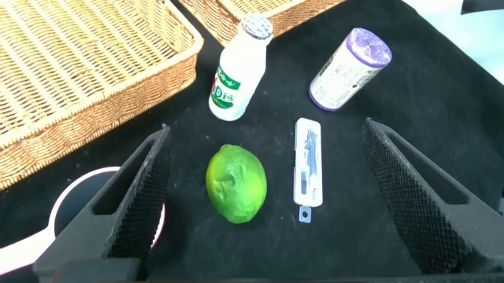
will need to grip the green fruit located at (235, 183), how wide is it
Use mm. Around 72mm across.
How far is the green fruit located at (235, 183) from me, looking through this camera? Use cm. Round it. Estimated at 25cm.
